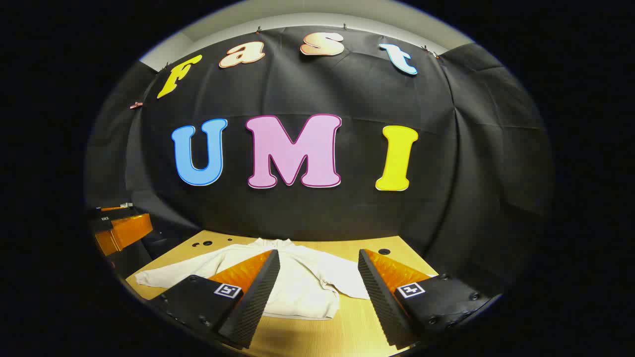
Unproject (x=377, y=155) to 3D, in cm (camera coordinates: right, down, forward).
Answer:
(23.7, -12.5, 60.2)

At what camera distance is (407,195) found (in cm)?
65.2

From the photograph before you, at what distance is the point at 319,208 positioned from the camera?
0.65m

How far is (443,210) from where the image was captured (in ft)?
2.14

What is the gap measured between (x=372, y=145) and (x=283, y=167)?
362 mm

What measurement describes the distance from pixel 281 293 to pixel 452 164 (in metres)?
0.97

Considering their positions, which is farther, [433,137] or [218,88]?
[433,137]

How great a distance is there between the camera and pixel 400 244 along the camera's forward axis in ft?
2.04

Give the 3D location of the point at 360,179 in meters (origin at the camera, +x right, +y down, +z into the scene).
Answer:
(0.170, -0.014, 0.623)

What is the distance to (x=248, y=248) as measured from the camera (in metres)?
0.60

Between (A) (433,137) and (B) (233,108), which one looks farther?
(A) (433,137)

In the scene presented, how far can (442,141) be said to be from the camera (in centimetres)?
58.6

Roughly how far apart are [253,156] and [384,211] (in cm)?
61.7

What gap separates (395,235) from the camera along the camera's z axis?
71.6 cm

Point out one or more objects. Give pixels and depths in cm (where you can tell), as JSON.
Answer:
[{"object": "light wooden table", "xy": [367, 318]}, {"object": "black cloth wall", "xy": [308, 208], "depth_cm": 65.1}]

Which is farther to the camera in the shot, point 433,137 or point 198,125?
point 433,137

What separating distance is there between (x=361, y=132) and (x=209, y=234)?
946mm

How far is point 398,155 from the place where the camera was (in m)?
0.60
